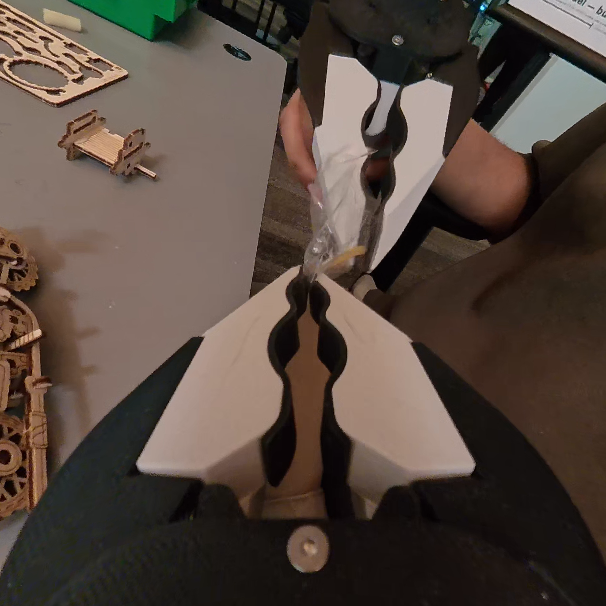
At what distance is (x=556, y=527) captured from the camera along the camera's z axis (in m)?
0.055

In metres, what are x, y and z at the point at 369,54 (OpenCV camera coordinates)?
(0.033, -0.122, 0.175)

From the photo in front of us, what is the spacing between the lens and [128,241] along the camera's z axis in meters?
0.207

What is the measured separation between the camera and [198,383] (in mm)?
82

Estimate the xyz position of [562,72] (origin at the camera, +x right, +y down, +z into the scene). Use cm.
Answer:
(167.1, -148.0, 225.5)

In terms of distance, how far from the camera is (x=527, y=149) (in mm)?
2565

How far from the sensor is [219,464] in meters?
0.065

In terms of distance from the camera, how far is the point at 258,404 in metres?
0.077

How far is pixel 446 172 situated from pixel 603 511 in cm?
28.6

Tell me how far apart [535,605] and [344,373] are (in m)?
0.050

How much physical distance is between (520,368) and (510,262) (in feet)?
0.312

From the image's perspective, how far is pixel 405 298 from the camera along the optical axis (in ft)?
0.993

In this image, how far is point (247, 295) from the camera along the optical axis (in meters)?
0.219

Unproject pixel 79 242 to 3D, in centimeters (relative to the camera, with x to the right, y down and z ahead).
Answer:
(-11.8, -3.2, 19.3)

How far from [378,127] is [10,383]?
21.1 cm

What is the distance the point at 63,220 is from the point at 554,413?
0.894 feet

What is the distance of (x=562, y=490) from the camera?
60mm
